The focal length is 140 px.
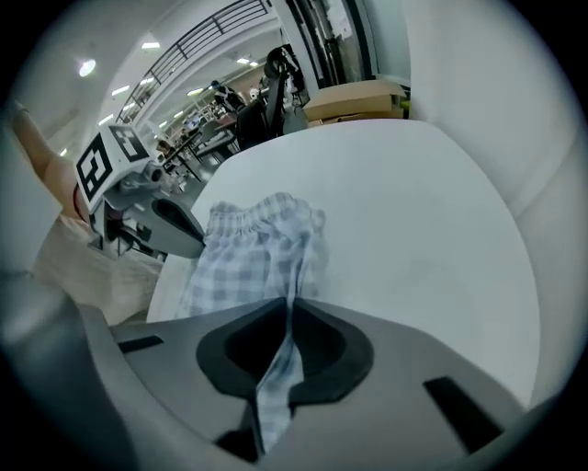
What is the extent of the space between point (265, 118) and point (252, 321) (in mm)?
1071

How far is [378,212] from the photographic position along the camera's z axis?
140 millimetres

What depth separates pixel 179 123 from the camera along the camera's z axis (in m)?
3.096

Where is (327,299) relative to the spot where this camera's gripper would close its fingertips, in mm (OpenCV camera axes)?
(40, 7, 7)

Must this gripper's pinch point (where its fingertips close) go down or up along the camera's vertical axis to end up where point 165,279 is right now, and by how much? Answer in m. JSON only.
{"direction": "down", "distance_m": 0.035}

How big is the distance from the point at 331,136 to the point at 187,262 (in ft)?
1.213

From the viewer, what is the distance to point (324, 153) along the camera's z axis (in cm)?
23.1

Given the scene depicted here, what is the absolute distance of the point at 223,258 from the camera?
149mm

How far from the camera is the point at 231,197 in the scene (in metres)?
0.251

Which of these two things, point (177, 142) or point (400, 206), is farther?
point (177, 142)

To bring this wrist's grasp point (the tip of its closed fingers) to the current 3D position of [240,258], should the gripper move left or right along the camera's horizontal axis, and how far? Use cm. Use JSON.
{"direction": "left", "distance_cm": 4.8}

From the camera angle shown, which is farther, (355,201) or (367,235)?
(355,201)

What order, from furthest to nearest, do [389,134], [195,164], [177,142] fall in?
[195,164] > [177,142] > [389,134]

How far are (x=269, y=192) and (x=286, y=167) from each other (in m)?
0.065

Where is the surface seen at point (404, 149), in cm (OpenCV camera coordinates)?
(19.6, -14.1, 17.7)

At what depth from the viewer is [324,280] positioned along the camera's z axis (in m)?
0.124

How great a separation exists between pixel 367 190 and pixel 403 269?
0.339ft

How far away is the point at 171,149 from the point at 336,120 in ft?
11.204

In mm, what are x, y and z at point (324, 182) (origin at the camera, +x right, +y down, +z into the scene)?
(49, -70, 190)

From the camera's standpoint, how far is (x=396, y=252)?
113 mm

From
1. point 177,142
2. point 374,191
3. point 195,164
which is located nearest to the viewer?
point 374,191

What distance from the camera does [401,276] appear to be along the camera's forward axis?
0.101 meters

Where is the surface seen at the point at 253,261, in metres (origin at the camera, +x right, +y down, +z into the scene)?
(-0.039, 0.031, 0.140)

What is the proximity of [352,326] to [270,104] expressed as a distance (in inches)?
42.11

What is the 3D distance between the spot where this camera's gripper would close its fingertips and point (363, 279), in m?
0.073

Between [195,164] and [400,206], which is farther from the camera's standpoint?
[195,164]

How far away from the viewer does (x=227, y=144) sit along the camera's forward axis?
65.0 cm
